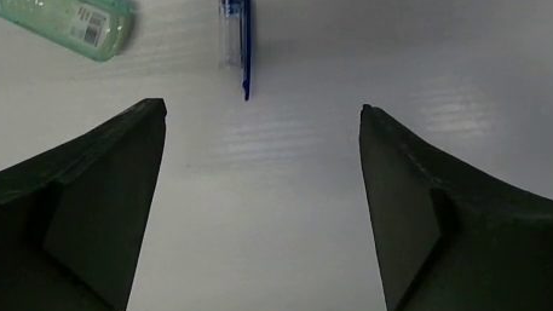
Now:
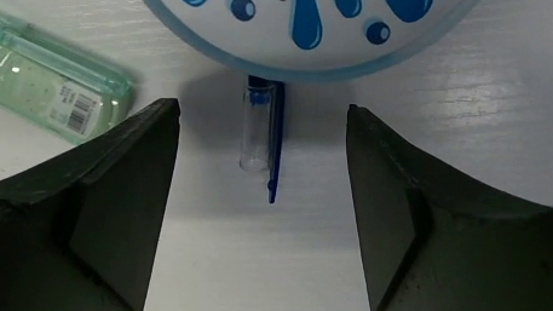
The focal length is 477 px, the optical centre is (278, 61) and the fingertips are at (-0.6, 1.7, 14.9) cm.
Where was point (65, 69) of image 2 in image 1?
out of view
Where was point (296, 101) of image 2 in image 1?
[259, 11]
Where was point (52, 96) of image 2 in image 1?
[72, 15]
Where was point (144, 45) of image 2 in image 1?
out of view
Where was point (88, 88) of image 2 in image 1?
[100, 8]
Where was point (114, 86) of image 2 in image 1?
[119, 6]
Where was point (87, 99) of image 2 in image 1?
[99, 16]
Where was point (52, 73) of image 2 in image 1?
out of view
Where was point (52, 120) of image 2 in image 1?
[72, 36]
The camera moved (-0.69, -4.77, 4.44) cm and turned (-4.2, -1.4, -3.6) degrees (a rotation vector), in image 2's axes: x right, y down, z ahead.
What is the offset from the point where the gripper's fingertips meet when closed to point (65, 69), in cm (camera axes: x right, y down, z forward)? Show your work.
Same point in image 1: out of view, so can't triangulate
Estimated depth ≈ 14.4 cm
Right of the camera = (x - centre x) · depth / focal length = (65 - 278) · 14.4 / 477 = -6.4 cm
Down from the camera = (y - centre y) · depth / focal length = (69 - 61) · 14.4 / 477 = 0.2 cm
Offset = (right, down, depth) - fingertips = (-6.4, 0.2, 14.4) - (-0.6, 1.7, 14.9) = (-5.8, -1.5, -0.5) cm
If I closed now, would that point be between the fingertips? no
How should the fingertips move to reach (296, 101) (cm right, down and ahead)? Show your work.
Same point in image 1: (259, 11)
Lens distortion: small
Without the rotation = (259, 11) rotated by (4.2, 1.4, 3.6) degrees = (275, -25)
Disparity in y = -25 - 101 = -126 px
Pixels from centre = -25 - 61 = -86 px
Depth = (focal length · move down - pixels from centre · move ahead) / disparity = (477 · (-4.77) - (-86) · 4.44) / (-126) = (-2275.29 - (-381.84)) / (-126) = -1893.45 / (-126) = 15.0 cm
Right of the camera = (x - centre x) · depth / focal length = (296 - 278) · 15.0 / 477 = 0.6 cm
Down from the camera = (y - centre y) · depth / focal length = (101 - 61) · 15.0 / 477 = 1.3 cm
Offset = (right, down, depth) - fingertips = (0.6, 1.3, 15.0) - (-0.6, 1.7, 14.9) = (1.2, -0.4, 0.1) cm
If I closed now, would that point be between the fingertips? yes
